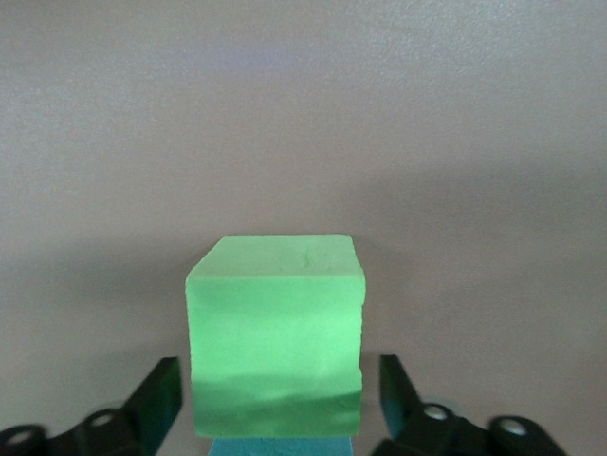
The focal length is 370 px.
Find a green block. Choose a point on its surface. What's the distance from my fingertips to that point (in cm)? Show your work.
Where the fingertips would meet: pixel (281, 363), depth ≈ 16.4 cm
Green block: pixel (275, 301), depth ≈ 11.8 cm
Forward = object depth - fingertip depth = 11.8 - 16.4 = -4.6 cm
Right of the fingertips ≈ 0.1 cm
Down from the fingertips ≈ -3.7 cm
Distance = √(forward² + right² + down²) = √((-4.6)² + 0.1² + (-3.7)²) = 5.9 cm
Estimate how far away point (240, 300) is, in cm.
11.8
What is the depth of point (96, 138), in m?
0.164
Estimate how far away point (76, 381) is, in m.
0.193
